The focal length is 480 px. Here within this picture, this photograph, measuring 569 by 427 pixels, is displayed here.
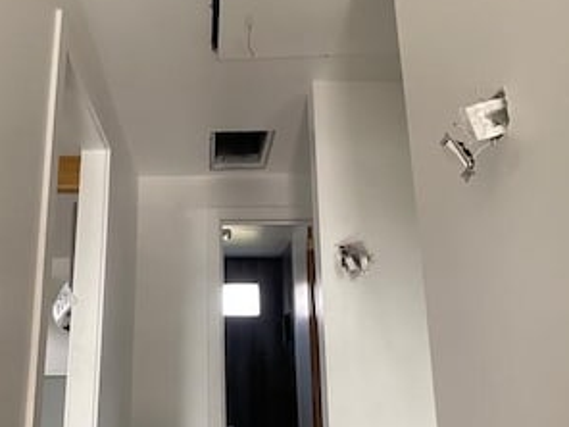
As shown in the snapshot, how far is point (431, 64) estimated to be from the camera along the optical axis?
1.27 metres

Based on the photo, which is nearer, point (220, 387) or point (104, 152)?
point (104, 152)

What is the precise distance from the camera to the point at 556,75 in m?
0.84

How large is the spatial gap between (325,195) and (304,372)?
3.59 metres

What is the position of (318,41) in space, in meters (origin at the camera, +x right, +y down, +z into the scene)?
(0.12, -0.77, 2.41)

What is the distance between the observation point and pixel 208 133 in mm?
3099

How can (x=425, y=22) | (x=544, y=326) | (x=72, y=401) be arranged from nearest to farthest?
(x=544, y=326) < (x=425, y=22) < (x=72, y=401)

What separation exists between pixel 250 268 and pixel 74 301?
15.6ft

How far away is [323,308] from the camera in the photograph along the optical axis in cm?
234

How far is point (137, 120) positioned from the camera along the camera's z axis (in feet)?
9.41

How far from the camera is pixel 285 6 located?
7.11 ft

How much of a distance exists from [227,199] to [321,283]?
4.88 feet

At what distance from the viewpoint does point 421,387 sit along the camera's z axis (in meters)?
2.33

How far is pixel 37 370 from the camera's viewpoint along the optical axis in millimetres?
1266

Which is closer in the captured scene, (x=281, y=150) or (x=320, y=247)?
(x=320, y=247)

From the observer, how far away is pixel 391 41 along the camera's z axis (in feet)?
8.13

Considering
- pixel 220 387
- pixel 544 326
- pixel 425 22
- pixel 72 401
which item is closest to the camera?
pixel 544 326

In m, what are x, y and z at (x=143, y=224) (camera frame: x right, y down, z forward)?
(-1.07, 0.09, 3.47)

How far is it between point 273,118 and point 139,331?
1.68 metres

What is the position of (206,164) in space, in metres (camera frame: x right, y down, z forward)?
(-0.59, -0.33, 3.49)

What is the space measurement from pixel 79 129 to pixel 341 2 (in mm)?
1291

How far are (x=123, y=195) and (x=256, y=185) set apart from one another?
1114 mm

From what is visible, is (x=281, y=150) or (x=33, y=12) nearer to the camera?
(x=33, y=12)
